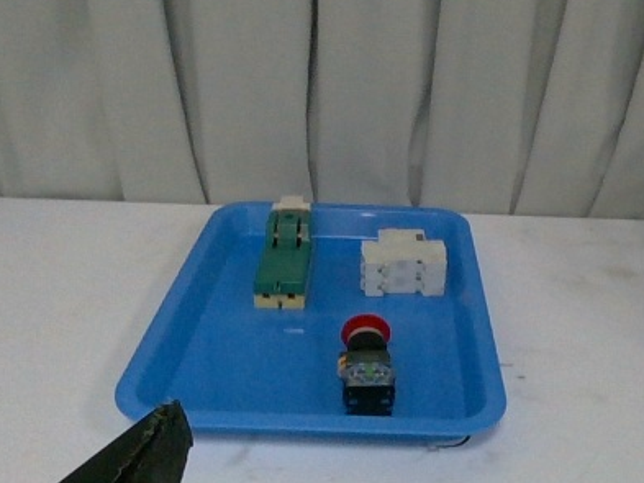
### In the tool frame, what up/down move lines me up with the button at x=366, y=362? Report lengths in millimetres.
Move the gripper 216 millimetres down.

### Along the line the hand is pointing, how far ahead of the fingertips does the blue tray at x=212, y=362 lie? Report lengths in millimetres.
Around 327 millimetres forward.

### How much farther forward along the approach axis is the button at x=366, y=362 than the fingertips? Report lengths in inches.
Approx. 11.5 inches.

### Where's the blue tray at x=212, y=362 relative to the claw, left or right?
The blue tray at x=212, y=362? left.

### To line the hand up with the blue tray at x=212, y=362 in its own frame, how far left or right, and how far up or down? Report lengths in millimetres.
It's 140 millimetres left and 244 millimetres down.

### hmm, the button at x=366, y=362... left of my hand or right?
Confirmed: left.

